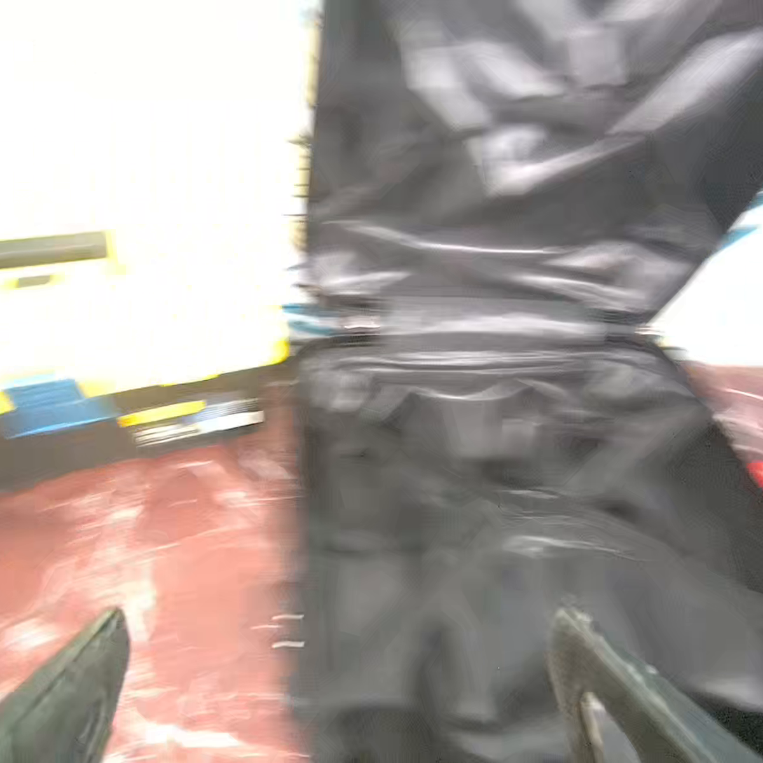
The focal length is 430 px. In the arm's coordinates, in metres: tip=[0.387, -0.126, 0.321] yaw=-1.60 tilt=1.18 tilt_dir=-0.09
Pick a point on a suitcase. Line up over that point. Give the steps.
Suitcase: at (488, 396)
Spot straight below the gripper: (281, 729)
Error right in the picture ≈ 0.209 m
Error up in the picture ≈ 0.278 m
Picture right, in the arm's axes = (cos(yaw), sin(yaw)) = (cos(-1.60), sin(-1.60)) = (-0.029, -1.000)
Picture up, in the arm's axes = (-sin(yaw), cos(yaw)) = (1.000, -0.029)
Move = error right × picture right + error up × picture up = 0.209 × (-0.029, -1.000) + 0.278 × (1.000, -0.029) = (0.272, -0.217) m
Target = tip + move = (0.387, -0.126) + (0.272, -0.217) = (0.659, -0.343) m
Distance to move = √(0.272² + (-0.217)²) = 0.348 m
Lined up before moving (within 0.02 m)? 0.348 ≥ 0.02, so no
